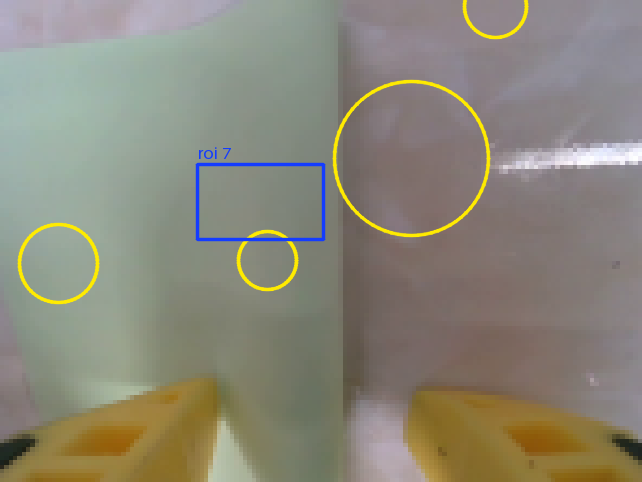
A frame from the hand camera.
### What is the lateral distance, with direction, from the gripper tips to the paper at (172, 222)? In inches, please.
My estimate is 1in left.

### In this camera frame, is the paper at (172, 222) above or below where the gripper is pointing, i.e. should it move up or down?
Up, in its own frame.

